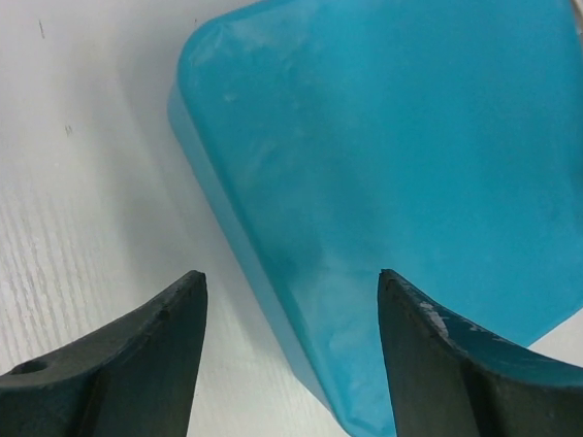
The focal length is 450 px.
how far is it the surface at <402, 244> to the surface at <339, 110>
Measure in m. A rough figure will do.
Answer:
0.06 m
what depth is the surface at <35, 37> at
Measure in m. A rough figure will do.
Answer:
0.19 m
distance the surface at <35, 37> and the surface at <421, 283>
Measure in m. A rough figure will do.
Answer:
0.20 m
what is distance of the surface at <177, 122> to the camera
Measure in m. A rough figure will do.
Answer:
0.19 m
